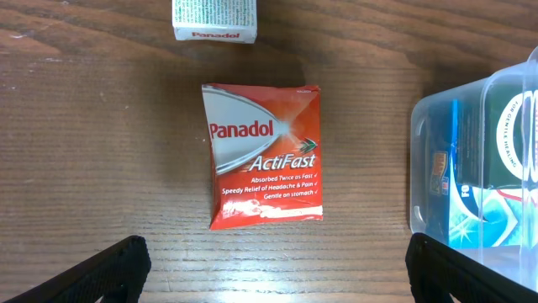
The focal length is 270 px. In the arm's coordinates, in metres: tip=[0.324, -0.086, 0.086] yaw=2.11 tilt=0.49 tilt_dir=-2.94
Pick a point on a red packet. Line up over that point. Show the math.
Red packet: pixel (262, 118)
Spot straight below the gripper: (250, 212)
Error right in the picture ≈ 0.006 m
Error up in the picture ≈ 0.053 m
Picture right, in the arm's axes = (cos(yaw), sin(yaw)) = (cos(2.11), sin(2.11)) = (-0.513, 0.858)
Picture up, in the arm's axes = (-sin(yaw), cos(yaw)) = (-0.858, -0.513)
Move = error right * picture right + error up * picture up = 0.006 * (-0.513, 0.858) + 0.053 * (-0.858, -0.513) = (-0.049, -0.022) m
Goal = tip + move = (0.324, -0.086) + (-0.049, -0.022) = (0.275, -0.108) m
Length of the move = sqrt((-0.049)^2 + (-0.022)^2) = 0.054 m
Lined up to begin with (within 0.02 m)? 0.054 >= 0.02, so no
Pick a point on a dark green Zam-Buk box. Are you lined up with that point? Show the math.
Dark green Zam-Buk box: pixel (503, 139)
Spot straight below the gripper: (250, 212)
Error right in the picture ≈ 0.143 m
Error up in the picture ≈ 0.043 m
Picture right, in the arm's axes = (cos(yaw), sin(yaw)) = (cos(2.11), sin(2.11)) = (-0.513, 0.858)
Picture up, in the arm's axes = (-sin(yaw), cos(yaw)) = (-0.858, -0.513)
Move = error right * picture right + error up * picture up = 0.143 * (-0.513, 0.858) + 0.043 * (-0.858, -0.513) = (-0.110, 0.101) m
Goal = tip + move = (0.324, -0.086) + (-0.110, 0.101) = (0.214, 0.015) m
Length of the move = sqrt((-0.110)^2 + 0.101^2) = 0.149 m
Lined up (within 0.02 m)? 0.149 >= 0.02, so no
